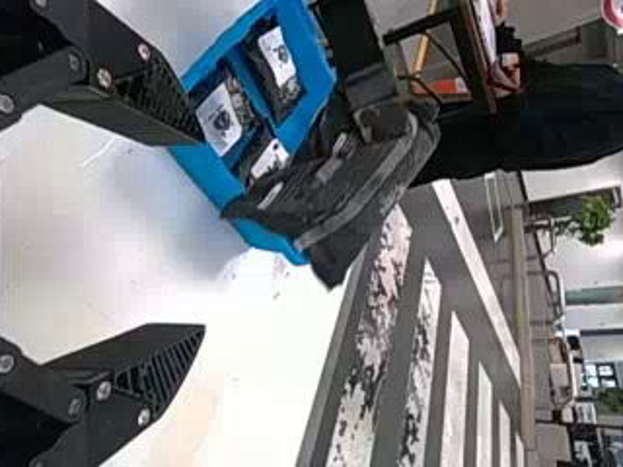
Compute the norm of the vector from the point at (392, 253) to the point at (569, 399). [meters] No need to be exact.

~6.6 m

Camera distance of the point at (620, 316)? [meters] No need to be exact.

~7.4 m

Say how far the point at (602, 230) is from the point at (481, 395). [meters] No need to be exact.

~4.7 m

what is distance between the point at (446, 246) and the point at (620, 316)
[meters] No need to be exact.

~5.7 m

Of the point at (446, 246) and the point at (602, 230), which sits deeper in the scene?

the point at (602, 230)

